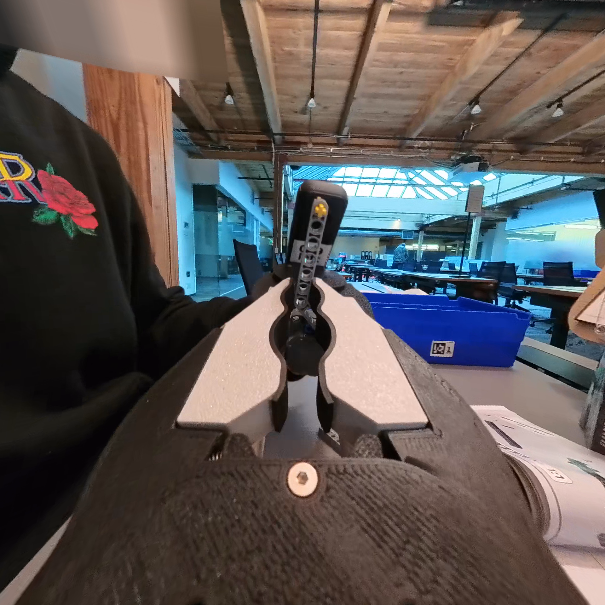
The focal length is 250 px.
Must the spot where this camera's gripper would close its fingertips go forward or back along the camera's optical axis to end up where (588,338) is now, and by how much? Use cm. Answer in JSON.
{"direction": "forward", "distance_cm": 20.2}

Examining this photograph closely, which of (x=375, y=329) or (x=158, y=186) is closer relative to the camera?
(x=375, y=329)

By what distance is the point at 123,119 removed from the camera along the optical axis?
2.421 ft

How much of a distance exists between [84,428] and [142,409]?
0.22 m

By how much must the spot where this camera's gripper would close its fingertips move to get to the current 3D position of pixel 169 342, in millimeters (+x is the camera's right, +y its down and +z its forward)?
(-180, 69, 191)

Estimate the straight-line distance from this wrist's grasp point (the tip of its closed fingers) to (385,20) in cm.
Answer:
360.7

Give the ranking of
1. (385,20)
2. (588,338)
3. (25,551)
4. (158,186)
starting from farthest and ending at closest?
1. (385,20)
2. (158,186)
3. (588,338)
4. (25,551)

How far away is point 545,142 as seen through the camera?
453.5cm

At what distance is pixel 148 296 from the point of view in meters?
0.35

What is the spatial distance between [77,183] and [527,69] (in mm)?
5230

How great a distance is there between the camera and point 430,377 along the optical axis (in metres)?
0.08

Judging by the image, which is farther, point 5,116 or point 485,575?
point 5,116

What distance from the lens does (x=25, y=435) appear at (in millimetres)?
175

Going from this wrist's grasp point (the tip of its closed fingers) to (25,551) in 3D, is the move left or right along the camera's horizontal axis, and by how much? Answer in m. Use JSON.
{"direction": "left", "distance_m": 0.168}

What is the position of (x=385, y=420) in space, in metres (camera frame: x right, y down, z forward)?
(0.021, 0.030, 0.064)

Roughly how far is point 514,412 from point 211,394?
1.324 feet

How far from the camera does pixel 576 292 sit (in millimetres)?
1523

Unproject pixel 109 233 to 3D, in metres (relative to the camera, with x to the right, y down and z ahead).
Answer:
(-0.214, -0.077, 0.282)

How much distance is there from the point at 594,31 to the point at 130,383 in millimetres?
5101

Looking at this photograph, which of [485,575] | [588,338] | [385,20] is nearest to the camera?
[485,575]

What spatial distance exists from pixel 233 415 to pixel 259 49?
403.9 cm

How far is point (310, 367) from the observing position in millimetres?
156

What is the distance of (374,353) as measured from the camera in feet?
0.27

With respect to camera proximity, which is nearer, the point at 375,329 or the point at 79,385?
the point at 375,329

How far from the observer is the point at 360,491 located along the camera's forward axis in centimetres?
4.8

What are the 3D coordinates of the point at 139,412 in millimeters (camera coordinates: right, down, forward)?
(-42, 28, 66)

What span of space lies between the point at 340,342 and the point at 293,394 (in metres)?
0.28
